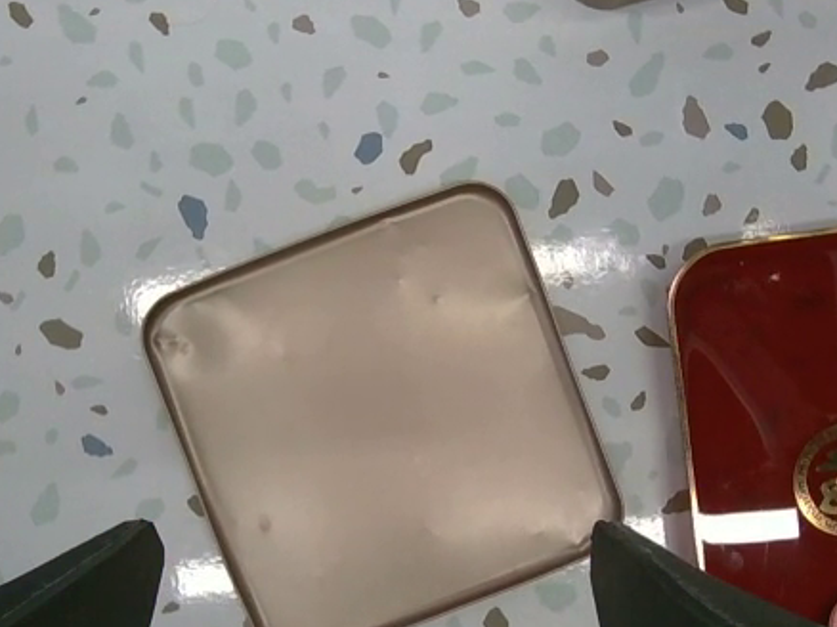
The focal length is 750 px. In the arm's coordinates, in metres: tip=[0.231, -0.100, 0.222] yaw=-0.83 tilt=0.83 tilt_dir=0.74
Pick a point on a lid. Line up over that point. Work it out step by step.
Lid: pixel (364, 427)
Where the gripper would land: (390, 458)
Offset right in the image: about -0.013 m
Offset up in the image: about 0.015 m
Image right, in the arm's axes = (cos(yaw), sin(yaw)) = (cos(-0.83), sin(-0.83)) = (0.675, -0.738)
Image up, in the arm's axes = (-sin(yaw), cos(yaw)) = (0.738, 0.675)
Move = offset right * image right + offset up * image up = -0.013 * (0.675, -0.738) + 0.015 * (0.738, 0.675) = (0.002, 0.020) m
New position = tip + move = (0.231, -0.100) + (0.002, 0.020) = (0.233, -0.080) m
Length of the move = sqrt(0.002^2 + 0.020^2) = 0.02010 m
Lined up before moving (within 0.02 m)? 0.02010 >= 0.02, so no
